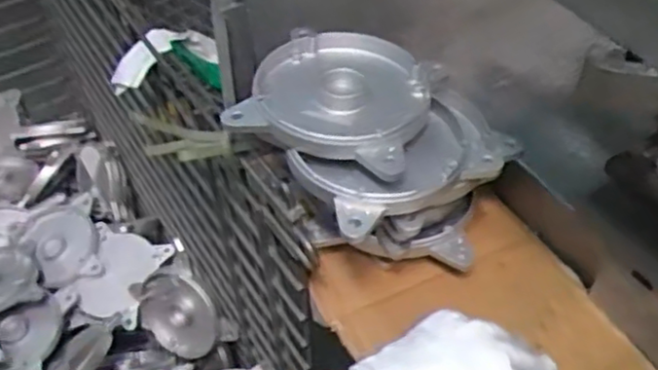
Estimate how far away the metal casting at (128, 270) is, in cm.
103.2
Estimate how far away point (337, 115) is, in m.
0.531
